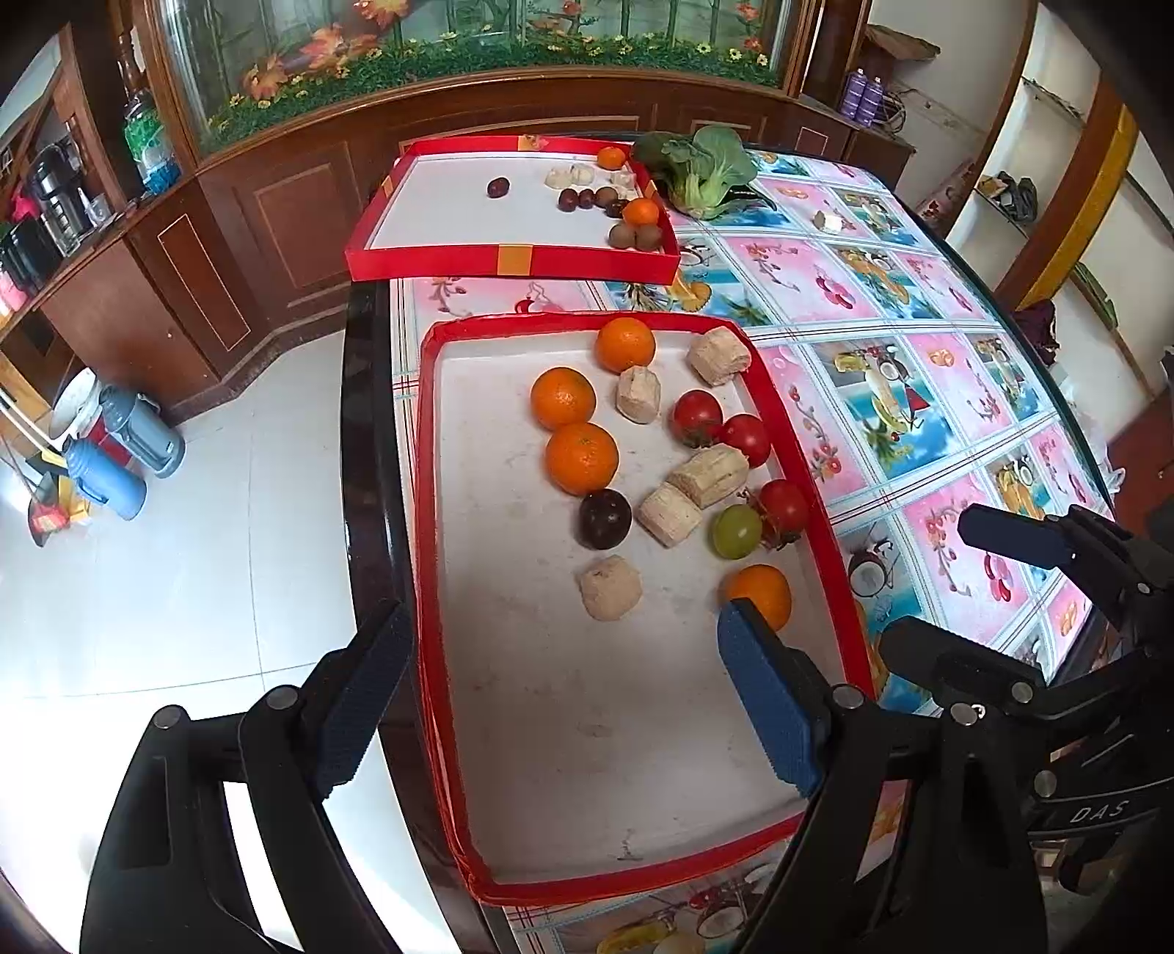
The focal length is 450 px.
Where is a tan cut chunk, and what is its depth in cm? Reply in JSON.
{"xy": [719, 356], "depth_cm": 25.8}
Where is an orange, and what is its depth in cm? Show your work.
Location: (580, 452)
Opposite edges: (544, 459), (618, 459)
Size in pixels = 618 − 544 = 74 px
Actual size ≈ 3.6 cm
Distance from the camera = focal length × actual size ÷ size in pixels = 450 × 3.6 ÷ 74 = 21.9 cm
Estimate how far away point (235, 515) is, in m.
1.005
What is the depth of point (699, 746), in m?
0.181
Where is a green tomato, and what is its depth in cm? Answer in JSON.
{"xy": [735, 531], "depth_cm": 21.5}
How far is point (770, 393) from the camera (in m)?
0.256
